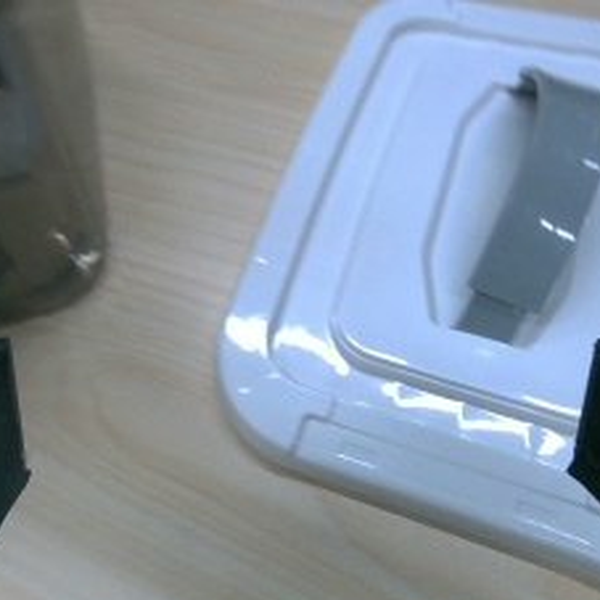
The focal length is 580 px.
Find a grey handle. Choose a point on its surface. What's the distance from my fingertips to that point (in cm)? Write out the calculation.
Where the fingertips would meet: at (292, 350), depth: about 11.2 cm
Grey handle: at (535, 199), depth: about 18.0 cm
Ahead = object depth - fingertip depth = 18.0 - 11.2 = 6.8 cm
Right of the fingertips: about 8.2 cm
Down from the fingertips: about -4.3 cm
Total distance = sqrt(ahead^2 + right^2 + down^2) = sqrt(6.8^2 + 8.2^2 + (-4.3)^2) = 11.5 cm
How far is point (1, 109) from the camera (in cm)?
13.1
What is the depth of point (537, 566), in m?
0.167
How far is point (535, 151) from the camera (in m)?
0.183
